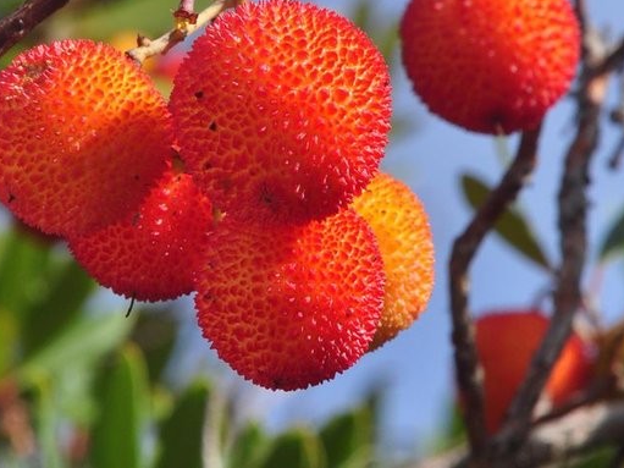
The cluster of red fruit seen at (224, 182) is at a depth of 191 mm.
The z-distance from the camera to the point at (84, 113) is 194 mm.
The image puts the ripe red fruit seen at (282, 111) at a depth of 188 mm.
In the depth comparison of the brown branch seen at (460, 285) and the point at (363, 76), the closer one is the point at (363, 76).
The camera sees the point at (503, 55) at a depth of 232 mm.
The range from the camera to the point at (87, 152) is 193 mm.
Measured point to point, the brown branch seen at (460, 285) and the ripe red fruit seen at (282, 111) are 67 mm apart.
